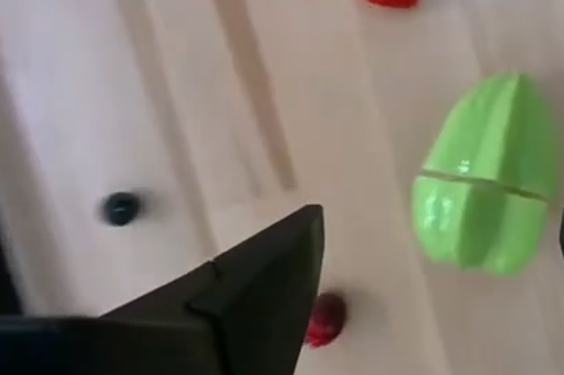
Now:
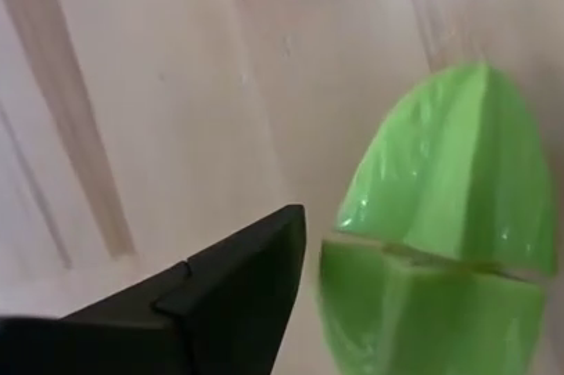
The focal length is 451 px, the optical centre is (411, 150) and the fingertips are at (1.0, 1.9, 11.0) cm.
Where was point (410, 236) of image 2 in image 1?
[470, 173]
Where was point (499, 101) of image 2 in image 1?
[522, 93]
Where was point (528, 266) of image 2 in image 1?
[538, 191]
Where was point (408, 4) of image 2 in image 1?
[467, 31]
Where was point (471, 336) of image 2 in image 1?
[503, 230]
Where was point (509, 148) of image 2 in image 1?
[527, 121]
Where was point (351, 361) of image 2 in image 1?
[434, 243]
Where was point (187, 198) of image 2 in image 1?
[330, 155]
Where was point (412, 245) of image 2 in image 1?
[469, 174]
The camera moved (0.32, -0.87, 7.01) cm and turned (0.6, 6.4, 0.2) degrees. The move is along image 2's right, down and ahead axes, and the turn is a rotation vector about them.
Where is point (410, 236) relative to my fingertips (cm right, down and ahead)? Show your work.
Same point in image 1: (470, 173)
Lens distortion: small
Without the rotation = (470, 173) rotated by (-0.6, -6.4, -0.2) degrees = (419, 177)
Shift in y = 177 - 236 = -59 px
Pixels from centre = 177 - 150 = 27 px
Depth = (focal length * move down - pixels from centre * move ahead) / shift = (451 * (-0.87) - 27 * 7.01) / (-59) = (-392.37 - 189.27) / (-59) = -581.64 / (-59) = 9.9 cm
Right of the camera = (x - centre x) * depth / focal length = (410 - 411) * 9.9 / 451 = 0.0 cm
Down from the camera = (y - centre y) * depth / focal length = (236 - 150) * 9.9 / 451 = 1.9 cm
From the fingertips = (right, down, depth) - fingertips = (0.0, 1.9, 9.9) - (1.0, 1.9, 11.0) = (-1.0, 0.0, -1.1) cm
Between the fingers? yes
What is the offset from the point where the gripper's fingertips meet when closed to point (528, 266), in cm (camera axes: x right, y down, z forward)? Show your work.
Same point in image 1: (538, 191)
Lens distortion: small
Without the rotation = (538, 191) rotated by (-0.6, -6.4, -0.2) degrees = (485, 194)
Shift in y = 194 - 266 = -72 px
Pixels from centre = 194 - 150 = 44 px
Depth = (focal length * move down - pixels from centre * move ahead) / shift = (451 * (-0.87) - 44 * 7.01) / (-72) = (-392.37 - 308.44) / (-72) = -700.81 / (-72) = 9.7 cm
Right of the camera = (x - centre x) * depth / focal length = (528 - 411) * 9.7 / 451 = 2.5 cm
Down from the camera = (y - centre y) * depth / focal length = (266 - 150) * 9.7 / 451 = 2.5 cm
From the fingertips = (right, down, depth) - fingertips = (2.5, 2.5, 9.7) - (1.0, 1.9, 11.0) = (1.5, 0.6, -1.3) cm
Between the fingers? yes
